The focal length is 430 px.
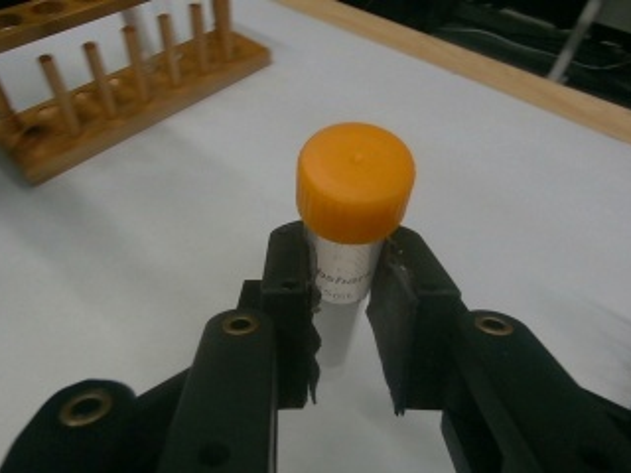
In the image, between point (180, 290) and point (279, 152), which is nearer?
point (180, 290)

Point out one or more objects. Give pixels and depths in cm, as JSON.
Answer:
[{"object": "wooden rack", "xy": [107, 89], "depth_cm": 30.5}, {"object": "orange-capped tube", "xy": [351, 188], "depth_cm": 5.8}]

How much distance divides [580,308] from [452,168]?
13.1 centimetres

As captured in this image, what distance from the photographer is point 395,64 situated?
1.407 ft

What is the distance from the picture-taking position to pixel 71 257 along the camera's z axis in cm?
25.6

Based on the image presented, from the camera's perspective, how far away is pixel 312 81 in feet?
1.308

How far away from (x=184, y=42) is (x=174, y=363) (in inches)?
12.10

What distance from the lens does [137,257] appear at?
25.9cm

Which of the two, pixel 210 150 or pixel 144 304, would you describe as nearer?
pixel 144 304

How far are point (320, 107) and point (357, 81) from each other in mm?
57

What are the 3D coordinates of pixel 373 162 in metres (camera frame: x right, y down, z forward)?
(0.008, -0.010, 0.061)

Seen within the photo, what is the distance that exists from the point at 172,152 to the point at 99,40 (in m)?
0.195

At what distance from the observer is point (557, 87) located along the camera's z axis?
0.458m

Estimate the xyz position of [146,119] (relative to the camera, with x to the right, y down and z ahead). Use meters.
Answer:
(-0.134, -0.093, 0.334)

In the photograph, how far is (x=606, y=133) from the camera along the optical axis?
16.24 inches

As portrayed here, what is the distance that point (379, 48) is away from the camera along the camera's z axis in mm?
448

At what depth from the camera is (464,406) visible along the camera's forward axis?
72 mm

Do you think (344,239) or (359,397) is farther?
(359,397)
